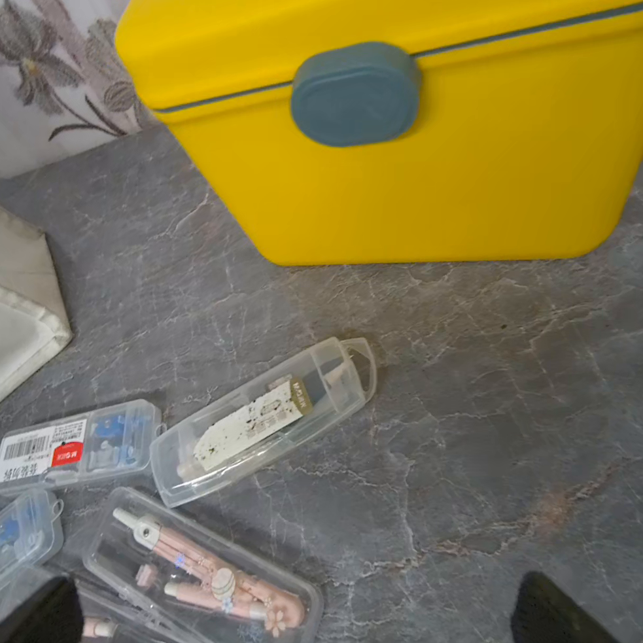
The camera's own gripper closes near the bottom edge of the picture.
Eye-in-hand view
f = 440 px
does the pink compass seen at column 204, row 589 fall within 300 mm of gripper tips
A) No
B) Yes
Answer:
B)
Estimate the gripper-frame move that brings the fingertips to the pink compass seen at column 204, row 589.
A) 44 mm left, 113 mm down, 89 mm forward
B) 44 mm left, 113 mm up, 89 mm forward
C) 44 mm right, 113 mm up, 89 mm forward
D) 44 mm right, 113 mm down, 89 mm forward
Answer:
A)
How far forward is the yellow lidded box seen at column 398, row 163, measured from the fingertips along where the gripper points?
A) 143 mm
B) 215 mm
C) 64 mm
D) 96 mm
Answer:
A)
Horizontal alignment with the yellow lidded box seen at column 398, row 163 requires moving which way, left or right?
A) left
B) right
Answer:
B)
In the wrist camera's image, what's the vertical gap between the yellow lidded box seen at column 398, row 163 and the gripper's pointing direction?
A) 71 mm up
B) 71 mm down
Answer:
A)
